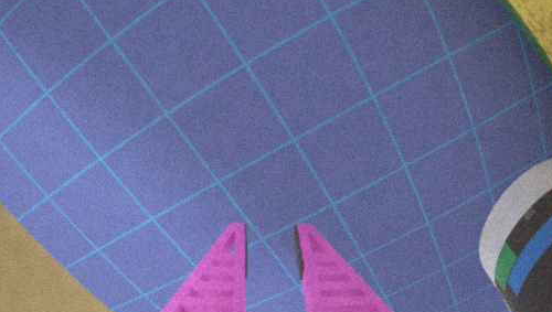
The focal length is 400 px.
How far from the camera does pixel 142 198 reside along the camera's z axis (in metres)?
0.129

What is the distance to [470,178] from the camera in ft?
0.444

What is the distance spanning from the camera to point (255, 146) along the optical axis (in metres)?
0.124

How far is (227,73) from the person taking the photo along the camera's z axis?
0.113m

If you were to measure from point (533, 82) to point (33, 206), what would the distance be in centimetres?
18.5

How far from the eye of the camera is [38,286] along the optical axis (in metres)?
0.467

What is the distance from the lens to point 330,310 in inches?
3.58

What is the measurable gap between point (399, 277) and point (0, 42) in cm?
16.9

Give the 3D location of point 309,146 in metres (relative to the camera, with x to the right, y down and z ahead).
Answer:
(0.011, -0.003, 0.125)

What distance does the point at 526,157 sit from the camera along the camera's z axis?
0.437 feet

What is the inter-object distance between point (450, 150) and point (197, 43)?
9.0cm

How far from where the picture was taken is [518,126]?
127 millimetres

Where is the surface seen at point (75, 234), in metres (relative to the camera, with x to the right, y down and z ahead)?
(-0.074, 0.029, 0.134)

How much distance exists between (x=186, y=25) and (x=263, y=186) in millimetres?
57

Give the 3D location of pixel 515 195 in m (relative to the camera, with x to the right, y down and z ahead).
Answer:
(0.091, 0.013, 0.134)

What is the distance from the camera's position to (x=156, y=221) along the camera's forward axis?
0.134 m
